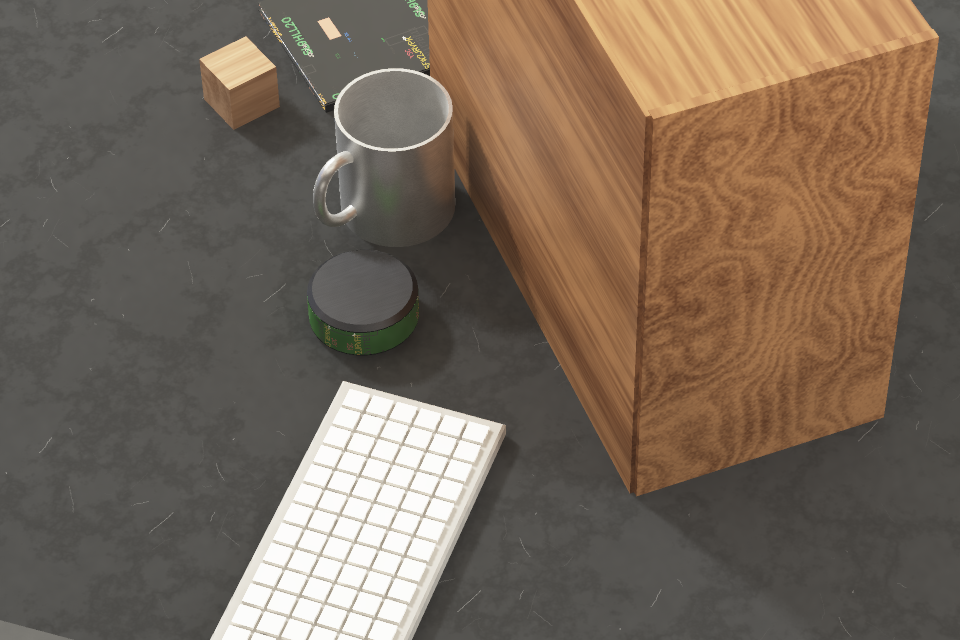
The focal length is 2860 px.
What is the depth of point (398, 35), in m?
2.401
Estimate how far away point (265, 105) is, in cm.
234.7
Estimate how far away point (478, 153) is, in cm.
222.3
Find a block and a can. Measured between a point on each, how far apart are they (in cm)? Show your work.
Block: at (239, 82), depth ≈ 231.4 cm
Can: at (363, 302), depth ≈ 216.7 cm
Offset across the image ≈ 20.8 cm
Depth offset = 231.4 − 216.7 = 14.7 cm
Total distance = √(offset across the image² + depth offset²) = √(20.8² + 14.7²) = 25.5 cm
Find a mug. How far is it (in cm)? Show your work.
Position in the image: (387, 178)
Opposite edges: (384, 69), (384, 245)
Size in the image = 245 − 69 = 176 px
Physical size ≈ 13.8 cm
Distance = focal length × physical size ÷ size in the image = 2860 × 13.8 ÷ 176 = 224.2 cm
